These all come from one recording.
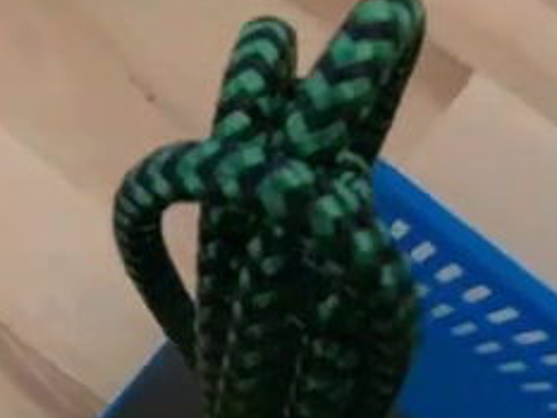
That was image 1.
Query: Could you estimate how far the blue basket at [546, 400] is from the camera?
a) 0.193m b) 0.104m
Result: a) 0.193m
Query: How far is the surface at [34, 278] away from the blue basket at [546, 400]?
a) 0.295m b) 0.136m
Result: b) 0.136m
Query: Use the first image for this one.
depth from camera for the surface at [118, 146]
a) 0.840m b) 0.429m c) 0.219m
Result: c) 0.219m
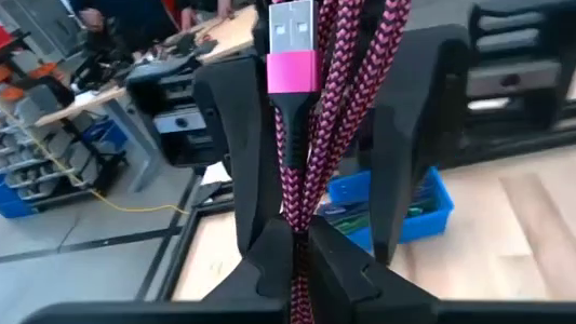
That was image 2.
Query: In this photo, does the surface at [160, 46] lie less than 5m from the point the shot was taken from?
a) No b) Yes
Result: b) Yes
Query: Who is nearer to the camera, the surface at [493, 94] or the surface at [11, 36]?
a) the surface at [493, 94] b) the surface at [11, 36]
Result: a) the surface at [493, 94]
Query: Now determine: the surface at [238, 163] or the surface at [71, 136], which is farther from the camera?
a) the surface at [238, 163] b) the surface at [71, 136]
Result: b) the surface at [71, 136]
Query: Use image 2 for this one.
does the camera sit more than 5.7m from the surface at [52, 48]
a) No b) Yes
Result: a) No
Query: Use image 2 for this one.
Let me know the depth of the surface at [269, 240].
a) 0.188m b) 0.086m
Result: b) 0.086m
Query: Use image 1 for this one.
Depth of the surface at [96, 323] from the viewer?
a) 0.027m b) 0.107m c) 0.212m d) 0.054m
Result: c) 0.212m
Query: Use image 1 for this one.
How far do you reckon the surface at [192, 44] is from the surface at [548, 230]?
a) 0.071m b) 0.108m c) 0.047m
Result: b) 0.108m
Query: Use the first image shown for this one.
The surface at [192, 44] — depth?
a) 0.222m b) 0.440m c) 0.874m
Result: a) 0.222m
